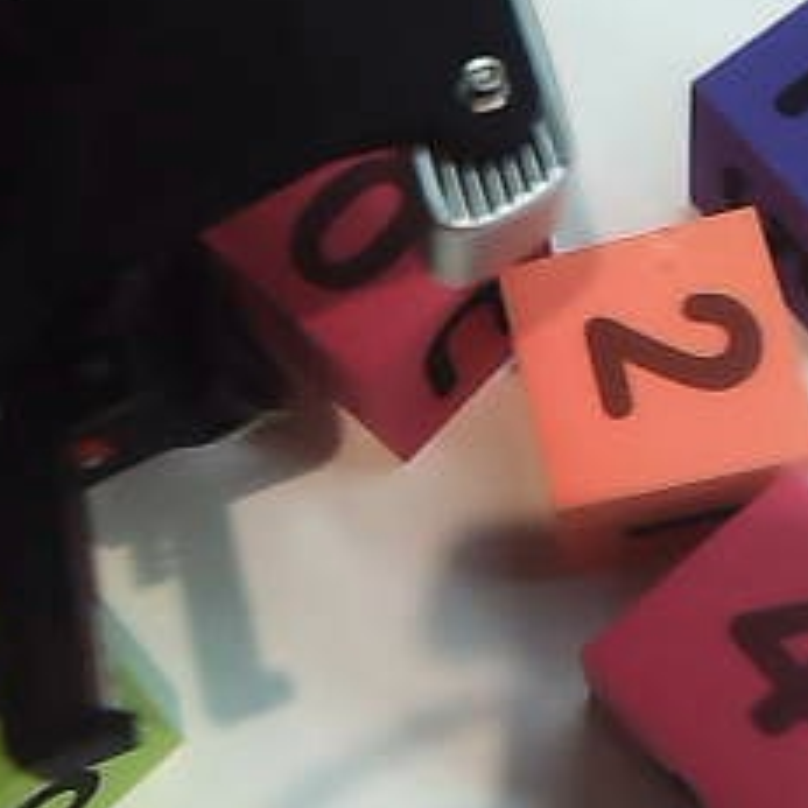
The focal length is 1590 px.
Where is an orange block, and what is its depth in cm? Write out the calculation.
Position in the image: (659, 358)
Edge pixels: (629, 239), (699, 514)
Span in pixels = √((699 - 629)² + (514 - 239)²) = 284 px
Actual span ≈ 5.4 cm
Depth = focal length · actual span / span in pixels = 1590 · 5.4 / 284 = 30.2 cm
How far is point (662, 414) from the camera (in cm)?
29.1
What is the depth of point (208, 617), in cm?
34.6
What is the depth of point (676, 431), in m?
0.29
